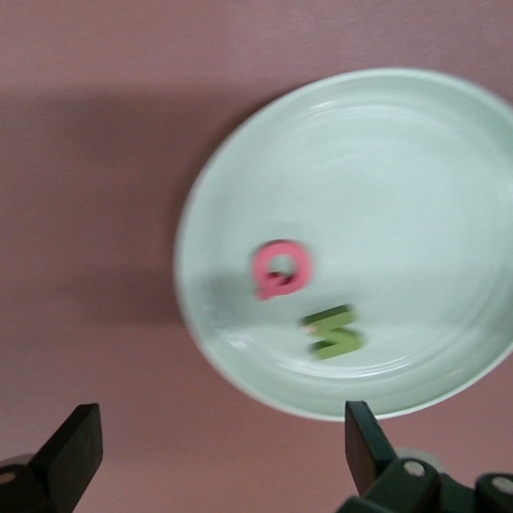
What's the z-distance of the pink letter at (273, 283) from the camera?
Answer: Around 237 mm
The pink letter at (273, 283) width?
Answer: Around 34 mm
